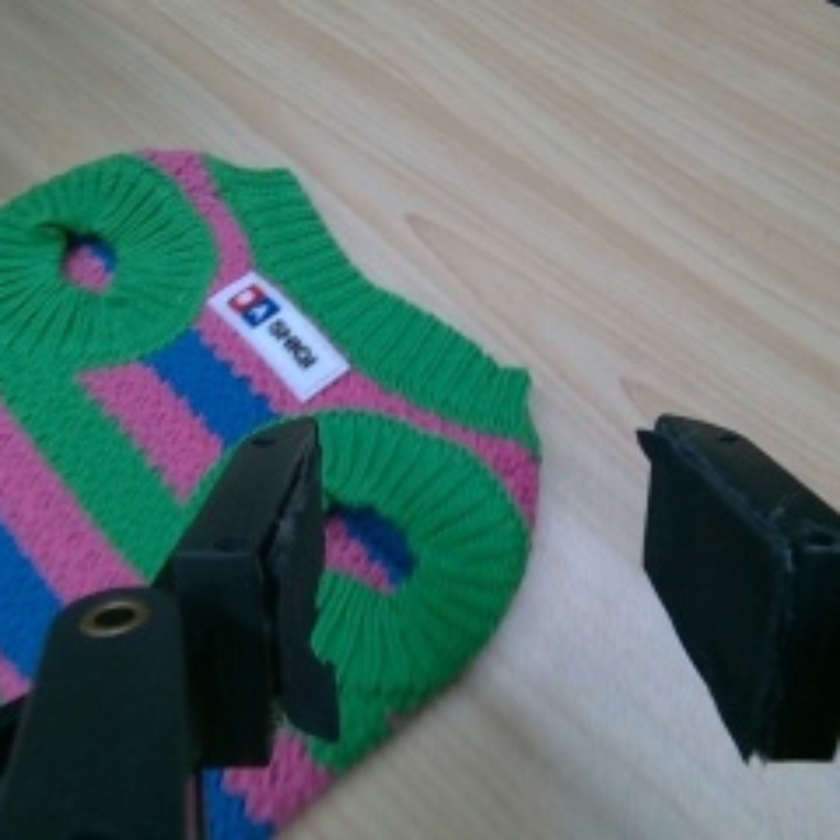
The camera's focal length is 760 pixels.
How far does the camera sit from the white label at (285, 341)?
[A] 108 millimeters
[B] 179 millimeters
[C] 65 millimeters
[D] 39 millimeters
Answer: B
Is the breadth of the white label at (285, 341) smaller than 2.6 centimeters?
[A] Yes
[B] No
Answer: A
